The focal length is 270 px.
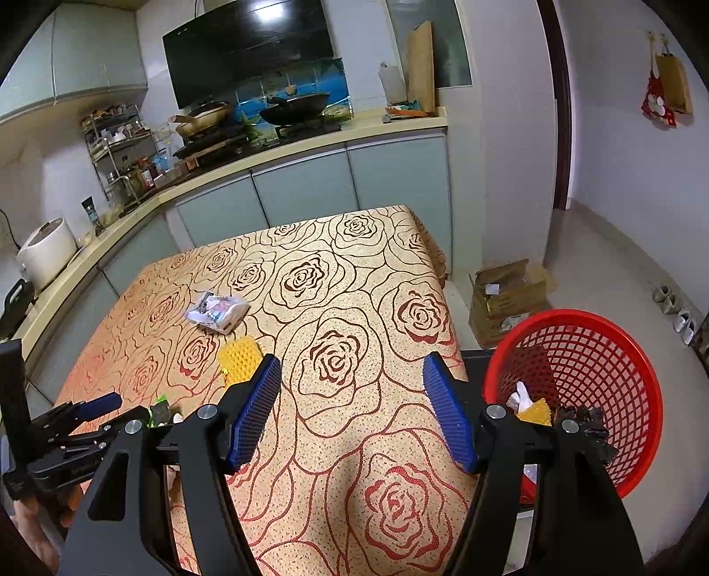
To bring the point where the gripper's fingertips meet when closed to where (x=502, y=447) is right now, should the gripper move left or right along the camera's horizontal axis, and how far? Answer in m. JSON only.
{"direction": "right", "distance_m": 0.040}

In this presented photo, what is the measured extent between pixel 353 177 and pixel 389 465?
37.69 inches

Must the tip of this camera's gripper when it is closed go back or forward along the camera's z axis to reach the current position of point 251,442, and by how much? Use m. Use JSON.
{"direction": "back", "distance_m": 0.052}

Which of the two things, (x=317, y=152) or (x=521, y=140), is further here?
(x=317, y=152)

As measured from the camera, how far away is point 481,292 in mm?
931

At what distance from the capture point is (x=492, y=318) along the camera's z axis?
87.0 centimetres

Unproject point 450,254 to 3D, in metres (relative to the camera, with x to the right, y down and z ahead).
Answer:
(0.457, -0.168, 1.207)

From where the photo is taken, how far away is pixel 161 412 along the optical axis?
0.190 meters

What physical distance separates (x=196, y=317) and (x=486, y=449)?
0.321 metres

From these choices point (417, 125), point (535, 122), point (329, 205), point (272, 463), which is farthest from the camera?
point (329, 205)

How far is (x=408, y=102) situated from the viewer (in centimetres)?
108.0

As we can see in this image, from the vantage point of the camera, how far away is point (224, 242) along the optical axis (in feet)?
1.695

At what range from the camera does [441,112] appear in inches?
32.10

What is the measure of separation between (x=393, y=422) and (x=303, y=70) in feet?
5.099

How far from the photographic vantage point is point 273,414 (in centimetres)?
21.0

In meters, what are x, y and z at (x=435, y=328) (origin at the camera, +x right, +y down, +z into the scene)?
(0.079, 0.035, 0.248)

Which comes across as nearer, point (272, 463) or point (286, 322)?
point (272, 463)

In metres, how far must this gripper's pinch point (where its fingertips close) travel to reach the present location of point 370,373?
0.104

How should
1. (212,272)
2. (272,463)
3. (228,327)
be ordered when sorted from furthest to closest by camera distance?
(212,272) → (228,327) → (272,463)

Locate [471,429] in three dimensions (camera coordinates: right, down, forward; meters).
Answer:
(0.036, 0.041, 0.069)

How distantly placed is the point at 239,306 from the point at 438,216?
0.977 metres

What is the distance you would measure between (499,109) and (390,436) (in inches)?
33.34

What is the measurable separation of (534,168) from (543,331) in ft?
2.468

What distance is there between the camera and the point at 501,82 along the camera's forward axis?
1.702 feet

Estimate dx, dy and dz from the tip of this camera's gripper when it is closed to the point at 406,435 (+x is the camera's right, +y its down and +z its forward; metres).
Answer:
(0.038, 0.069, 0.047)

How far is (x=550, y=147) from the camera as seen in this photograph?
25.00 inches
